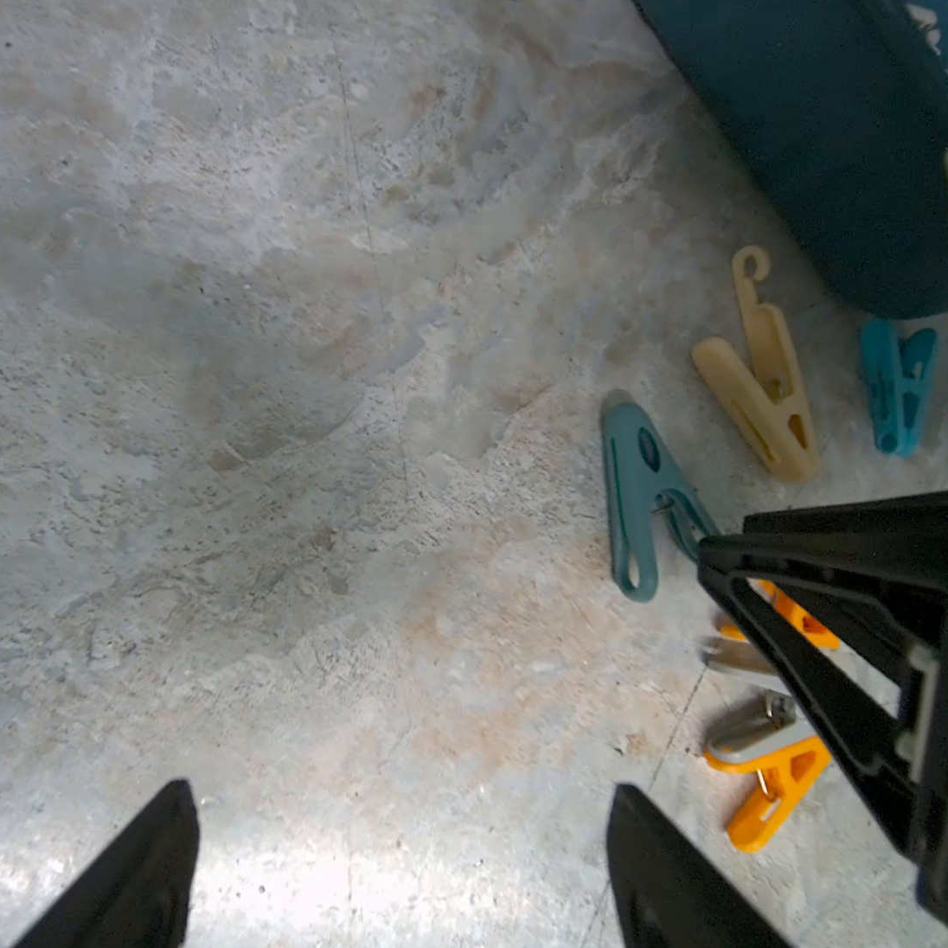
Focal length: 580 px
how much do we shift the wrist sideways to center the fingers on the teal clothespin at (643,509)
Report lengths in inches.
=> Seen from the wrist camera, the teal clothespin at (643,509) is offset from the fingertips by 3.0 inches right.
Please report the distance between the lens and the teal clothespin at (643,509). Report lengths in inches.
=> The distance from the camera to the teal clothespin at (643,509) comes out to 7.3 inches.
